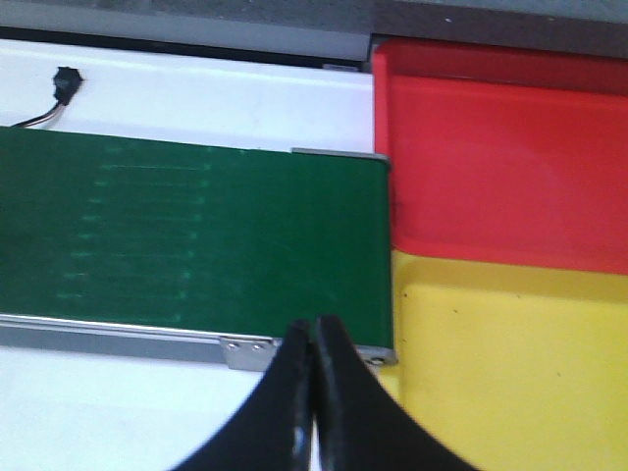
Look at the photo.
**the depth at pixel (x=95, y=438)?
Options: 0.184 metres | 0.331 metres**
0.331 metres

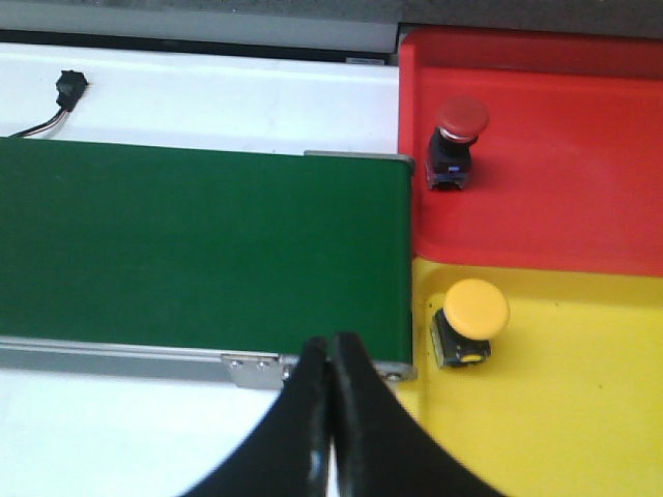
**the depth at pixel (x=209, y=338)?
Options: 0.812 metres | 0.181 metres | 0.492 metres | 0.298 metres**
0.298 metres

